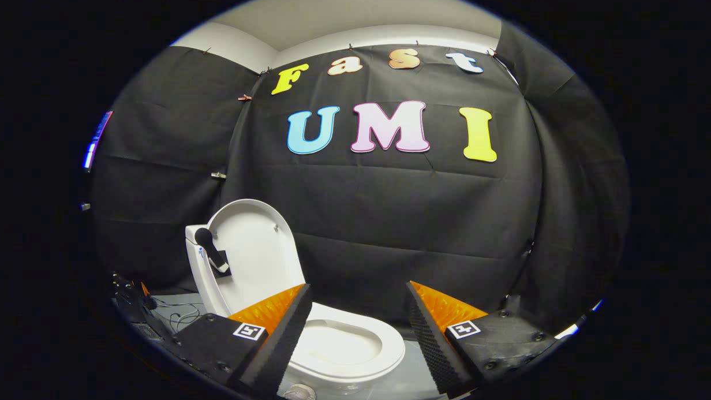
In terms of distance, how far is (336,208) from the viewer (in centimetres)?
86.9

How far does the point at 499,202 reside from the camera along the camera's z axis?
2.135ft

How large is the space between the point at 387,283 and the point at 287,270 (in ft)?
1.45

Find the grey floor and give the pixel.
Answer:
(407, 385)

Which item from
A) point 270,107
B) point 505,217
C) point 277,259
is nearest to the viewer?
point 277,259

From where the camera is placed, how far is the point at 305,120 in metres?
0.99

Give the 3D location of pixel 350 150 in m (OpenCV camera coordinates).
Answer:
(-0.025, -0.274, 0.882)

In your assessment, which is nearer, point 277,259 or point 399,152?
point 277,259

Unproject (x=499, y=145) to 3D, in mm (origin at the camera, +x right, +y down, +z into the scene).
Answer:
(674, -309, 668)

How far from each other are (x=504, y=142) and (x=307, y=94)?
3.872 ft

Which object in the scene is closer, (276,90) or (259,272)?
(259,272)

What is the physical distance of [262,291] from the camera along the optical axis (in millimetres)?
481

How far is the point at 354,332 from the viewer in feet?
1.56

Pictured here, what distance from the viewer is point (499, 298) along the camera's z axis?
1.896 ft

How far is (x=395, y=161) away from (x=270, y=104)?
3.483 feet

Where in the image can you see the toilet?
[355, 368]

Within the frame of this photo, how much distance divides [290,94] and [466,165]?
121.2cm

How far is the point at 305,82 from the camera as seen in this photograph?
1.06 m

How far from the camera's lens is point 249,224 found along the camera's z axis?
0.50m
